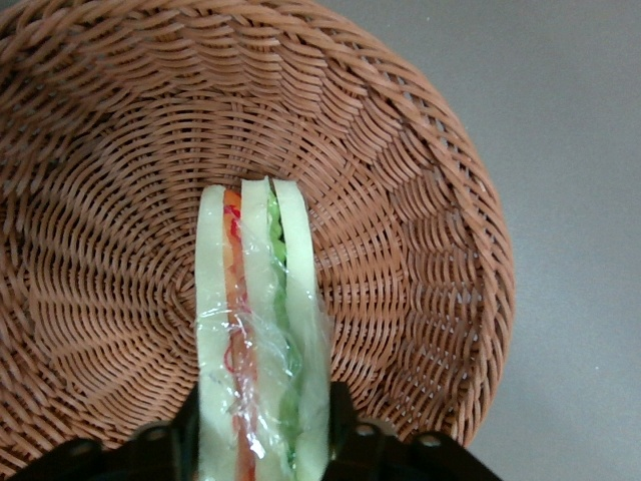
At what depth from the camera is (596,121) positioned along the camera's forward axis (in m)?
0.216

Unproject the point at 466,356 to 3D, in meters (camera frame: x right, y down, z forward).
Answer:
(0.070, 0.054, 0.189)

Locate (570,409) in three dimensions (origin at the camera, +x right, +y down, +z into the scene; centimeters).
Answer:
(16.4, 10.9, 25.7)

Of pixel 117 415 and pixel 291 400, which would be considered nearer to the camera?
pixel 291 400

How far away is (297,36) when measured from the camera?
15.4cm

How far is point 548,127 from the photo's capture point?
21.6 centimetres

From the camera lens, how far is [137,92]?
18.6cm

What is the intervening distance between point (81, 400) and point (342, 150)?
0.207 metres

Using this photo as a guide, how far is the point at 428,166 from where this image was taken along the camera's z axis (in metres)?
0.173

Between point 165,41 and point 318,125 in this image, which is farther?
point 318,125

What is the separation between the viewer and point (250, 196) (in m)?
0.168

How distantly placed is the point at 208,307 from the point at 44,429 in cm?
15.1

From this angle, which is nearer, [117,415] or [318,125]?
[318,125]

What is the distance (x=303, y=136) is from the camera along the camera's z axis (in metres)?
0.196

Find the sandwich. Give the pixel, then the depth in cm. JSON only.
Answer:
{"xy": [260, 342], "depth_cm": 14.6}

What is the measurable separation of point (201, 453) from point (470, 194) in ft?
0.476

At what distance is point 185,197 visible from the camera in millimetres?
204

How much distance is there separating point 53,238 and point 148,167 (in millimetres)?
66

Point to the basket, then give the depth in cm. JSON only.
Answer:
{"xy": [421, 252], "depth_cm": 20.6}
